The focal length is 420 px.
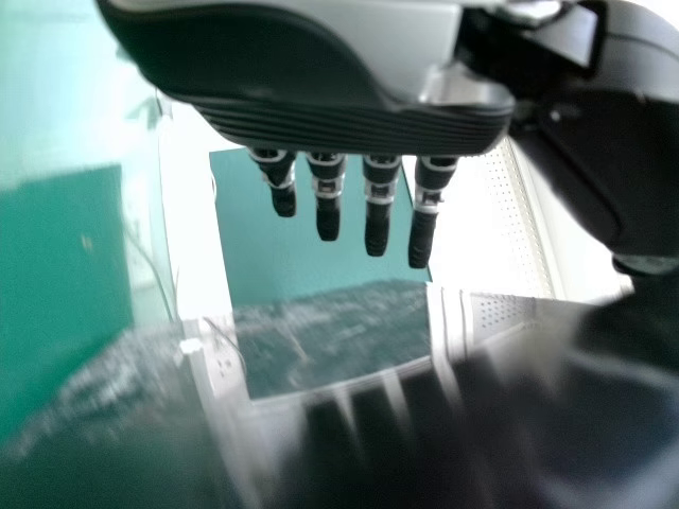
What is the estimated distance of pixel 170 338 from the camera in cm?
24.6

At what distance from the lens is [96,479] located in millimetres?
84

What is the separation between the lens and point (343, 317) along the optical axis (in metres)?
0.24

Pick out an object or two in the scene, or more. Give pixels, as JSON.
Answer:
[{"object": "dark oven door", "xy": [509, 425]}]

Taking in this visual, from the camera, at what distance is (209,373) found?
16.5 centimetres

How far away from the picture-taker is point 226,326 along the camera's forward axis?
0.26 meters

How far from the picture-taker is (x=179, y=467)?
9.0 cm

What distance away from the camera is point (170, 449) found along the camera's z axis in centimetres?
10.0
